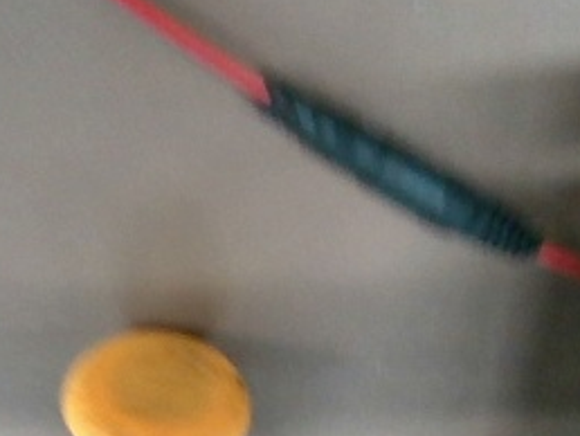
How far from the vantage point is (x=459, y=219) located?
173 millimetres

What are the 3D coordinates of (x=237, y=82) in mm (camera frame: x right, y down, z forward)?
(-10, -24, 161)

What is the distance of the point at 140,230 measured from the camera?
0.180 metres

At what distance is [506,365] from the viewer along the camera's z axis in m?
0.197

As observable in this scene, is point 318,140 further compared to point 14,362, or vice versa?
point 14,362

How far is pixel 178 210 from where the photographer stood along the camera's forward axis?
0.177 metres

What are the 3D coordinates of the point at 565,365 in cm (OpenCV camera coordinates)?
(5.9, 3.2, 19.7)

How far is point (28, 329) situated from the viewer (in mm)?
193

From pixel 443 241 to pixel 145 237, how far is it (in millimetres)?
61

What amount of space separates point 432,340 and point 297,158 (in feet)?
0.175

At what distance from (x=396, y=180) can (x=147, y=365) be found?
6.4 cm

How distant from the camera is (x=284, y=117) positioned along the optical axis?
0.164 m

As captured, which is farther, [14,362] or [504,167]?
[14,362]

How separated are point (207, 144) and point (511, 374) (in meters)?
0.086

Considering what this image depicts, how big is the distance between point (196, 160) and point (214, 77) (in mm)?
17

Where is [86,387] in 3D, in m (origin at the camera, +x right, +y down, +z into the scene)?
(-0.042, 0.035, 0.176)

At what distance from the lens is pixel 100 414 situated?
0.171 m

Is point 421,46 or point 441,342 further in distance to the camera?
point 441,342

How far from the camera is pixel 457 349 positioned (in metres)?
0.195

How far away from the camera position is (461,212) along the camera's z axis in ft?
0.565
